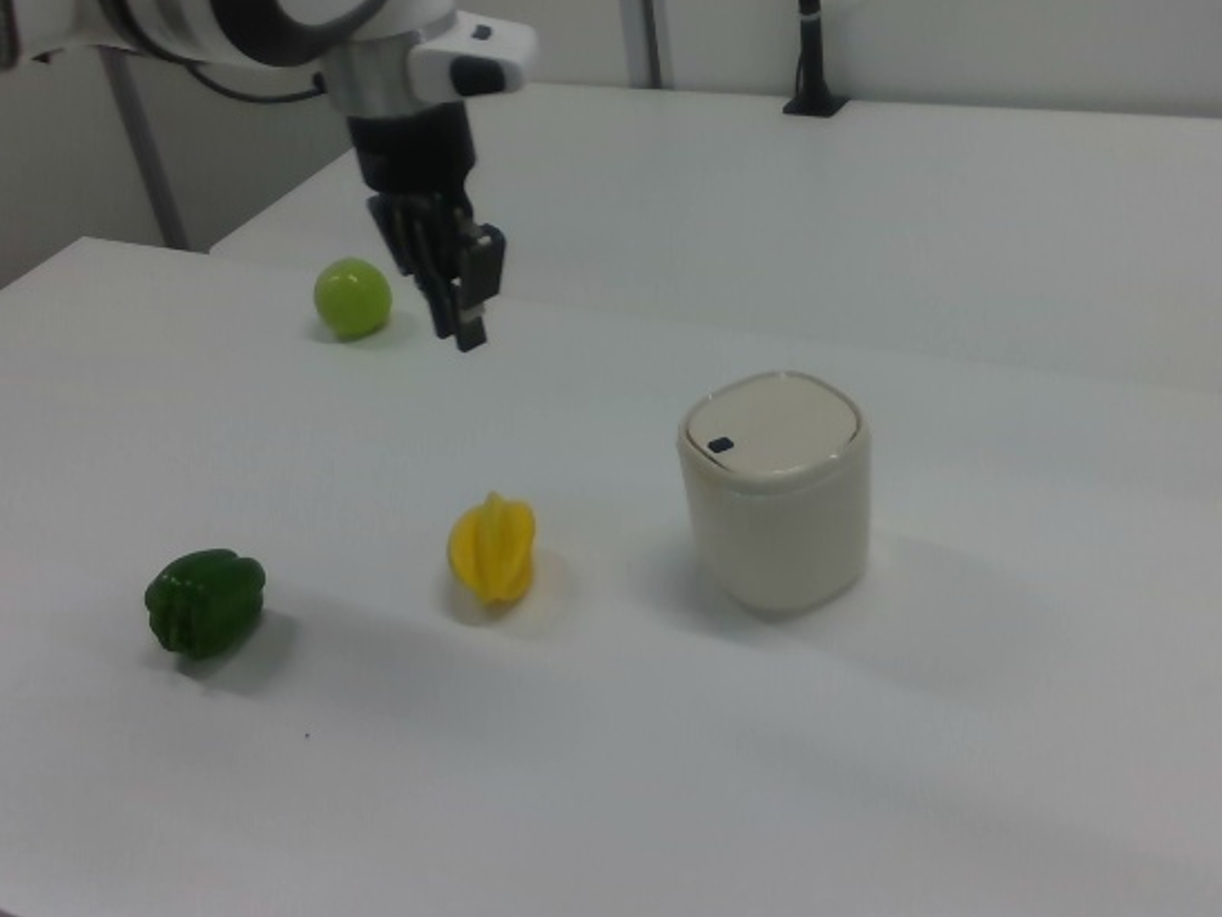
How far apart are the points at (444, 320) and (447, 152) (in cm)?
14.5
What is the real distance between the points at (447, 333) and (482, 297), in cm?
7.3
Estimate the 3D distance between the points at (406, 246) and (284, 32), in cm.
22.0
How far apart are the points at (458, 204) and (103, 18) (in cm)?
23.1
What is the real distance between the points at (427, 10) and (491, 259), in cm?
15.9
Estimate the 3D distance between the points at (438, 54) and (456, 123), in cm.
5.5
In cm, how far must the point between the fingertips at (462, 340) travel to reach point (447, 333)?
1.4
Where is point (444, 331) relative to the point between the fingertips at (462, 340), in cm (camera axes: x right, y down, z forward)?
-1.3, -0.6, 0.5
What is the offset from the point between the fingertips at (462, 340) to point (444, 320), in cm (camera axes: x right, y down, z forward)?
-1.3, -1.4, 0.1
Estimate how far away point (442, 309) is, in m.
0.941
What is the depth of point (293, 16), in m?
0.704
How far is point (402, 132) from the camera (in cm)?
82.2
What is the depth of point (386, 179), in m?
0.841
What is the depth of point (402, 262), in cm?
93.4
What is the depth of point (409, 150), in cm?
82.8
